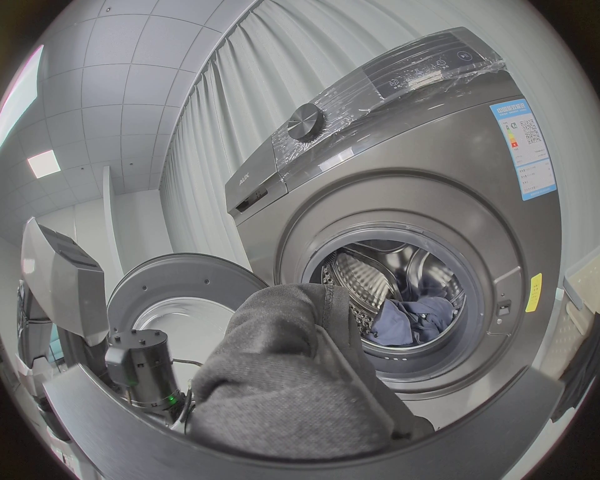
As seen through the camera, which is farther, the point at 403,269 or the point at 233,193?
the point at 403,269

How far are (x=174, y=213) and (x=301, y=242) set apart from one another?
3.275 m

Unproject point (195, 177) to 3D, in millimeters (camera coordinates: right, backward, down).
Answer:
(-1254, -1655, -746)

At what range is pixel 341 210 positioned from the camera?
0.234m

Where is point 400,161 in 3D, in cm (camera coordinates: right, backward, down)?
(11.6, -15.8, -9.0)

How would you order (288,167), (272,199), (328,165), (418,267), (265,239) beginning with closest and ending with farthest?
1. (328,165)
2. (288,167)
3. (272,199)
4. (265,239)
5. (418,267)

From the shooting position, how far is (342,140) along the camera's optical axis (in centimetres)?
19.0

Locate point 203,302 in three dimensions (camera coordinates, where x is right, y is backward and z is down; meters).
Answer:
(-0.185, -0.269, 0.119)

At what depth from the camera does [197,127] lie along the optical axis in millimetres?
1483

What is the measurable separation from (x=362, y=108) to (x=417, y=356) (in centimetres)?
44.3

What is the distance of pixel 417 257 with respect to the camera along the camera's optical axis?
403mm

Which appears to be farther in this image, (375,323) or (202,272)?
(375,323)

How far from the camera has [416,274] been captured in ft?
1.364

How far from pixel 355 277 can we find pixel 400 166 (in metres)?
0.475

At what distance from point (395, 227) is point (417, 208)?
0.036 m

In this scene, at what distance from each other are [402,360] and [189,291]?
45.8 centimetres

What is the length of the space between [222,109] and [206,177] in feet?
2.228

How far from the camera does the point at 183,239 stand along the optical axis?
2406 mm

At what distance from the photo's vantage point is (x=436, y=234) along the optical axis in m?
0.161

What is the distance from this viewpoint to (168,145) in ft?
7.563

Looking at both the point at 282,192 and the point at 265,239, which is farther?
the point at 265,239

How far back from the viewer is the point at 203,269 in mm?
276

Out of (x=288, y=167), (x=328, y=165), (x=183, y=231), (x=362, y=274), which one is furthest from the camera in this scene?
(x=183, y=231)
